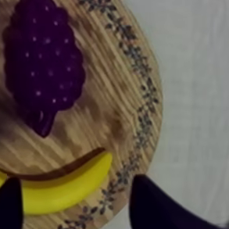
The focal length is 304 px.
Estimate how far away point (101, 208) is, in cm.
33.7
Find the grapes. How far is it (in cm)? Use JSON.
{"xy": [41, 55], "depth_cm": 25.4}
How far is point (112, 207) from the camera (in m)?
0.341
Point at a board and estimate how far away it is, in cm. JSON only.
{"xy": [138, 123], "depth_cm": 33.4}
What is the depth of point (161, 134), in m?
0.356
